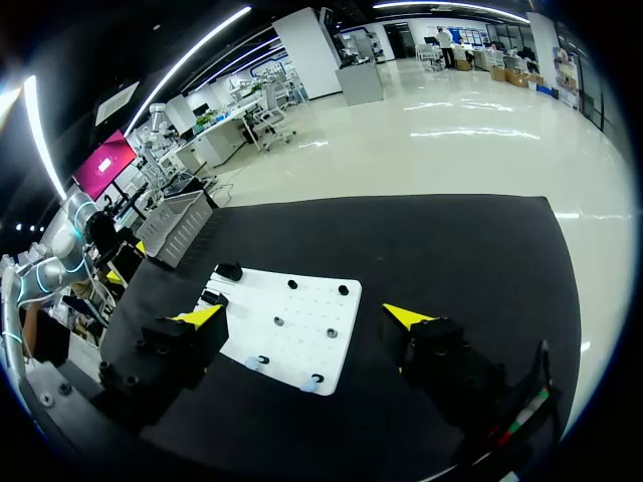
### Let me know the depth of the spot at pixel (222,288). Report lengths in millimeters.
The spot at pixel (222,288) sits about 365 millimeters away.

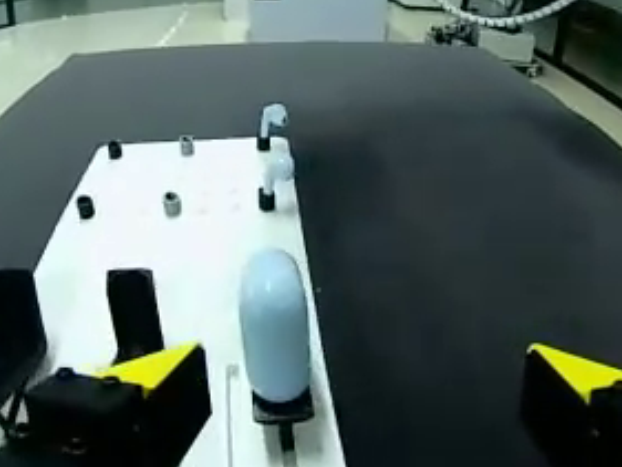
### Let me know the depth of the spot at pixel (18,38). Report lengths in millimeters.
The spot at pixel (18,38) sits about 3658 millimeters away.

